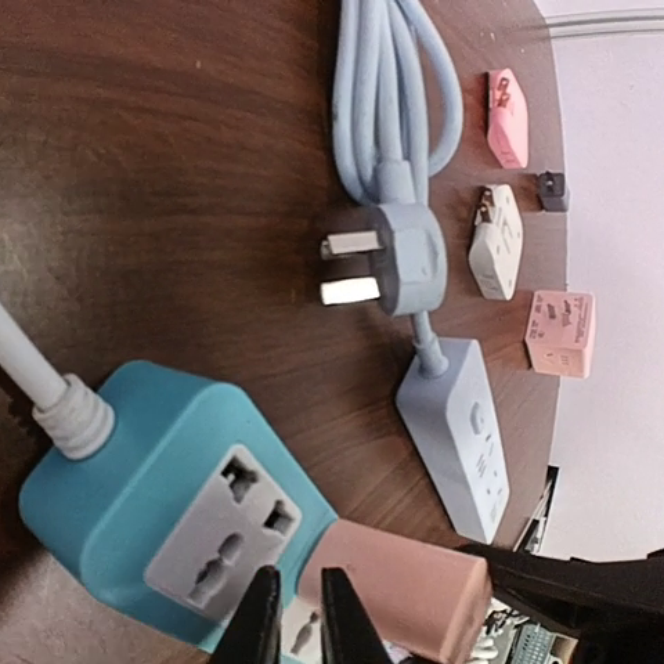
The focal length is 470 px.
**Identify which of the grey-blue plug near x=396, y=263 and the teal strip near x=154, y=471 is closer to the gripper's fingertips.**
The teal strip.

**Answer right or left: where is the teal strip near x=154, y=471 relative to the pink plug near x=411, y=595 in the photo?**
Left.

**As seen in the frame, should the pink plug near x=411, y=595 be carried up or down to reach the teal strip near x=154, y=471?**
Up.

